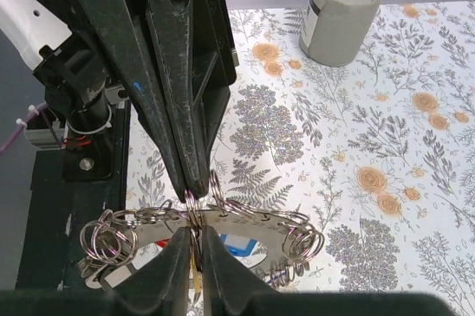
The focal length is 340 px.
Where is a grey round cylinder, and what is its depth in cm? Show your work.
Pixel: (343, 4)
Edge pixels: (308, 8), (369, 26)
Size in the image = √((369 - 308)² + (26 - 8)²) = 64 px
Actual size ≈ 9.6 cm
Distance from the camera = focal length × actual size / size in the image = 340 × 9.6 / 64 = 51.0 cm
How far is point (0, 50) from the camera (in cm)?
59.3
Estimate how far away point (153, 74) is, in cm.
14.2
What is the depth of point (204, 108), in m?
0.179
